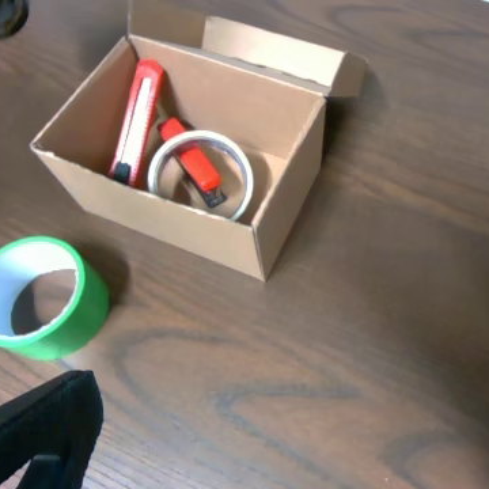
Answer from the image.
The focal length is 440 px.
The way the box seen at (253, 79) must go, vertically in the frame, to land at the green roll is down.
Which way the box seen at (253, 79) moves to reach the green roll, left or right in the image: left.
